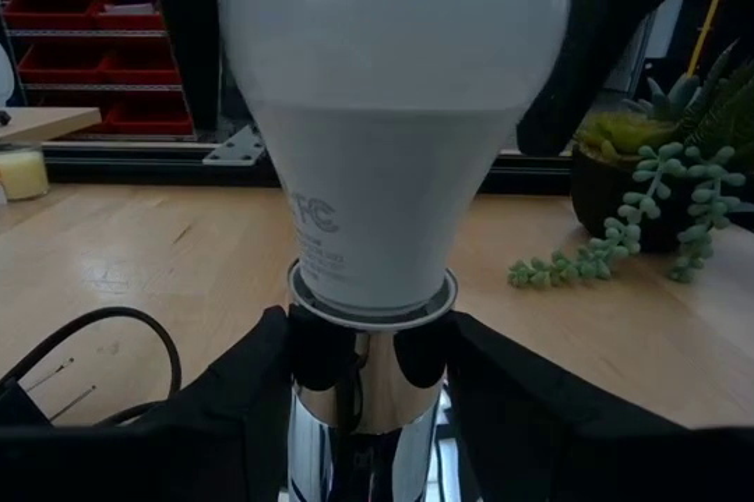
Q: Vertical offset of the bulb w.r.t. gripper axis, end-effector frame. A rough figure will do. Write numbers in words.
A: Up fifty-six millimetres
